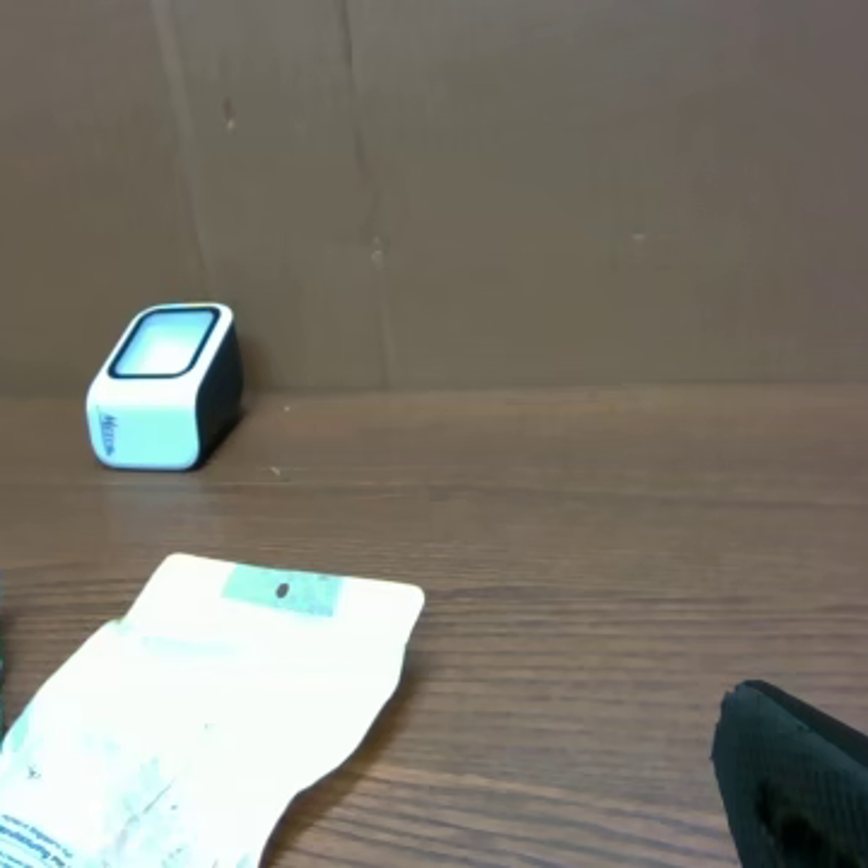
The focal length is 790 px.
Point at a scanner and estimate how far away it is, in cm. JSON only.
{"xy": [167, 382], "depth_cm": 55.8}
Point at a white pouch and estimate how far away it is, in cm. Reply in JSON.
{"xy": [184, 724], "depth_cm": 31.5}
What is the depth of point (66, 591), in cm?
45.0
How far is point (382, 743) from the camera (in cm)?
32.2
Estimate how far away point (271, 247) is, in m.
0.636
